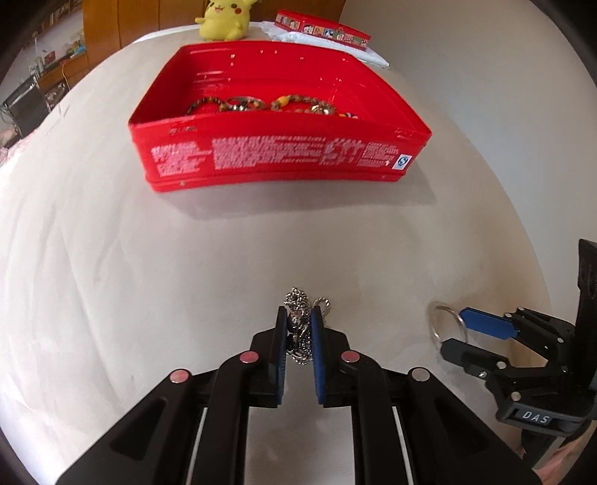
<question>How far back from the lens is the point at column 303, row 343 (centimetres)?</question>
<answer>About 11.6 centimetres.</answer>
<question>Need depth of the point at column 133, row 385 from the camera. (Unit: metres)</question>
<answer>It's 0.098 metres away.</answer>
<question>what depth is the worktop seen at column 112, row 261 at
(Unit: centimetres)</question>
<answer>12.7 centimetres.</answer>
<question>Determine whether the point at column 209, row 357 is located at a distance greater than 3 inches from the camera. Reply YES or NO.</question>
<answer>YES</answer>
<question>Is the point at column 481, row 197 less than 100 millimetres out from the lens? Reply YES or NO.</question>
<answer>NO</answer>
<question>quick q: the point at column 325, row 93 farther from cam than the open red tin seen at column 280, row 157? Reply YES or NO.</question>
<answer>YES</answer>
